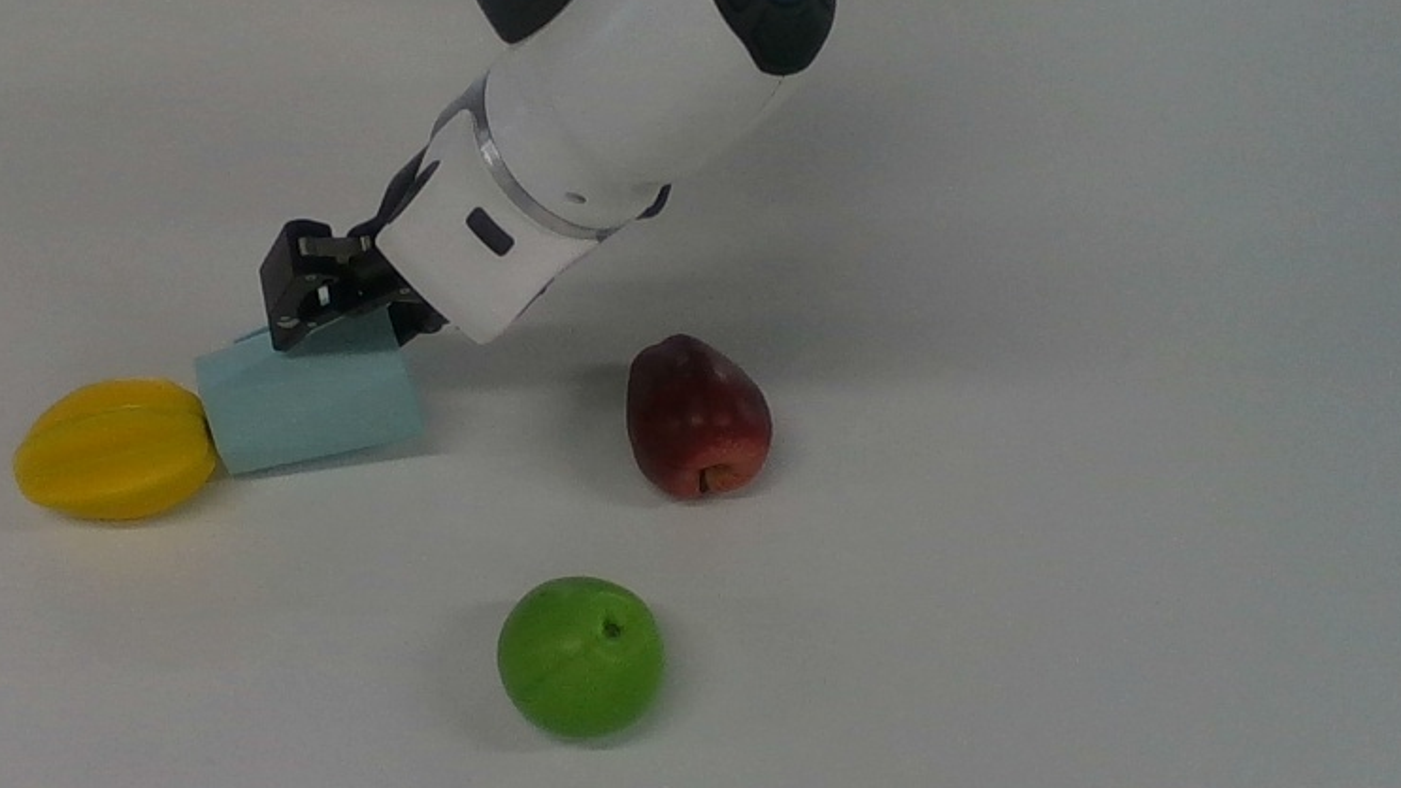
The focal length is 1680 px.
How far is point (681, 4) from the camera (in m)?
0.591
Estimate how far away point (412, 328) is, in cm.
87.6
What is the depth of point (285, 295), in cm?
78.5
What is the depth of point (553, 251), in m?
0.694
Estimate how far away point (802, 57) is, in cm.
61.4
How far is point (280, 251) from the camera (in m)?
0.787
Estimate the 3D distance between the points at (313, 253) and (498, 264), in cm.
11.9
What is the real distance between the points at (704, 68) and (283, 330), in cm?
31.9
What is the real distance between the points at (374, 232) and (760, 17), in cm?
23.7
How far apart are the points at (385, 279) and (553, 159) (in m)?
0.155
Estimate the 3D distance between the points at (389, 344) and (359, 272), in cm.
11.7
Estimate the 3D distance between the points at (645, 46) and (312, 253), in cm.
22.0
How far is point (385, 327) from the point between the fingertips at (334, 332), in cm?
3.0
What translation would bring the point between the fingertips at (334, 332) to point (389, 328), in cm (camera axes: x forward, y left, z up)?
1.4, -2.7, 0.3
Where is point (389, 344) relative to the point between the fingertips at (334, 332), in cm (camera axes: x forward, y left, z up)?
1.4, -2.7, -0.5
